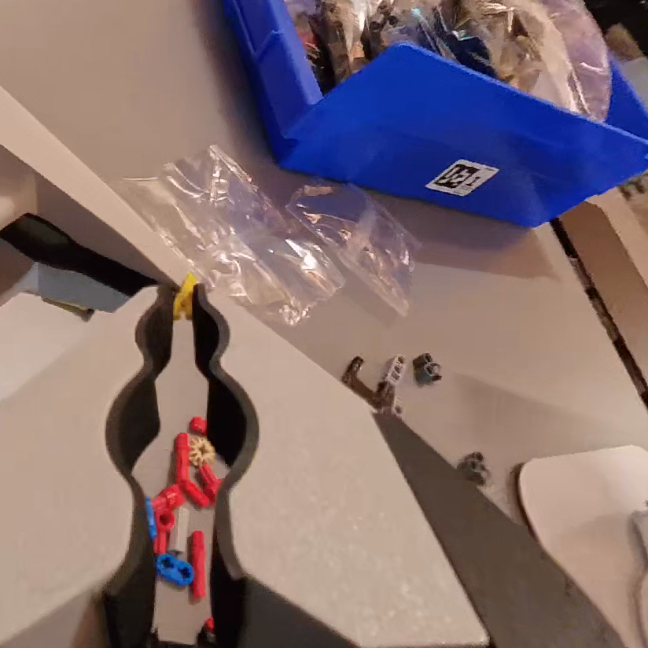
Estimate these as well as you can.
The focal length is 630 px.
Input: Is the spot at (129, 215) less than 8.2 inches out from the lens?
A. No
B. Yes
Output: B
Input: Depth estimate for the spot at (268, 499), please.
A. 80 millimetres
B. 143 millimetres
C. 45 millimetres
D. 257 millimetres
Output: A
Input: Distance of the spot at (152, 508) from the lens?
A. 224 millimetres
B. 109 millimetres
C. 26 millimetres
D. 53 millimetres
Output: A
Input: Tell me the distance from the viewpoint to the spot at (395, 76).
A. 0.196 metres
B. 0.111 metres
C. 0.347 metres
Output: C
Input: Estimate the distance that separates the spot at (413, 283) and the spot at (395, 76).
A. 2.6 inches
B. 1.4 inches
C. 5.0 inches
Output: C
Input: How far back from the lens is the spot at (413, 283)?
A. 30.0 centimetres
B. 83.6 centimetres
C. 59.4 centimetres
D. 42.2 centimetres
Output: D
